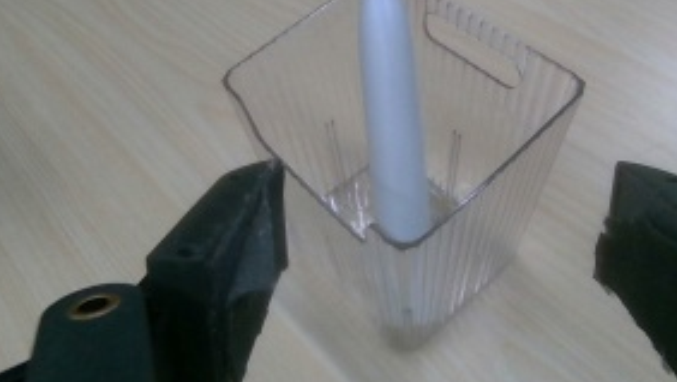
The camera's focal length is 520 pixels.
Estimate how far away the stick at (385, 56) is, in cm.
22.0
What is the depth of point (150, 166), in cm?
31.3
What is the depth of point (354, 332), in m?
0.24
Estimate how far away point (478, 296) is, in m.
0.26
